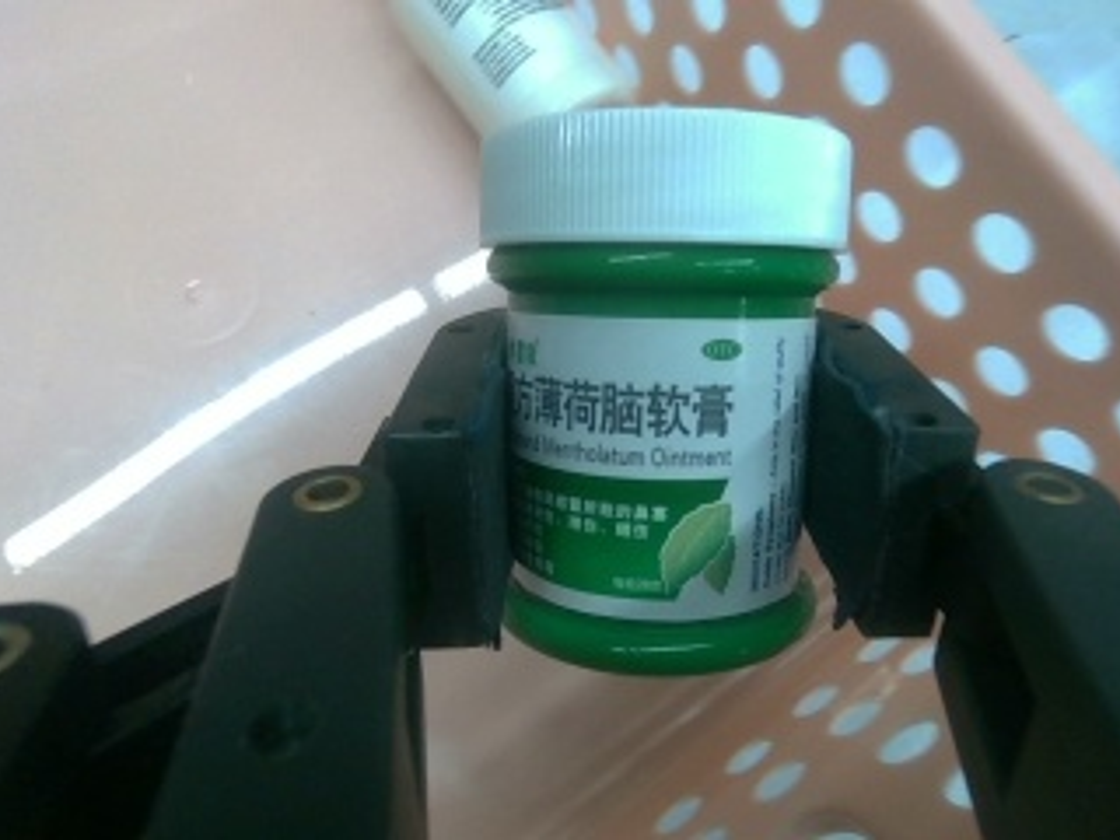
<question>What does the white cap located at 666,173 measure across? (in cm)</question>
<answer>1.4 centimetres</answer>
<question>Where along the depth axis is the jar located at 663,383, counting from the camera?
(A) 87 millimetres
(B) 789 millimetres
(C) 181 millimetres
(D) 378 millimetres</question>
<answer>(A)</answer>
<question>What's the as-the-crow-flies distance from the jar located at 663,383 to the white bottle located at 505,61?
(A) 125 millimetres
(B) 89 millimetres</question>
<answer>(B)</answer>
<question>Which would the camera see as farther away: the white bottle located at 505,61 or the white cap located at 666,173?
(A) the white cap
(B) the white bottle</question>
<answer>(B)</answer>
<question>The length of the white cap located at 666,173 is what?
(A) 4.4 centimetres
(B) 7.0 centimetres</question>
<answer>(A)</answer>
